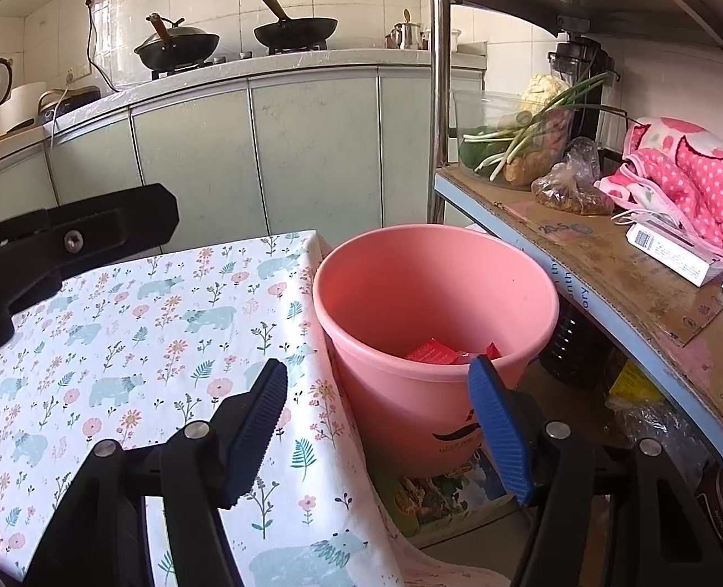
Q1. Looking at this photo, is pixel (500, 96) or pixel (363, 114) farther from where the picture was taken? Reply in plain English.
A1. Pixel (363, 114) is more distant.

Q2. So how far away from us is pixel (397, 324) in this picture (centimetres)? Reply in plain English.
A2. 41 cm.

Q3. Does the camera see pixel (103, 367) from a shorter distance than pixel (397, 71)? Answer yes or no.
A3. Yes

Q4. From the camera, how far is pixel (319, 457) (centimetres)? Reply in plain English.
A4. Roughly 20 cm.

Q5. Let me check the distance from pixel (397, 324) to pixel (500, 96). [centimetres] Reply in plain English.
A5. Looks like 36 cm.

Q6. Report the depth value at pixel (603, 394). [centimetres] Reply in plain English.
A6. Around 57 cm.

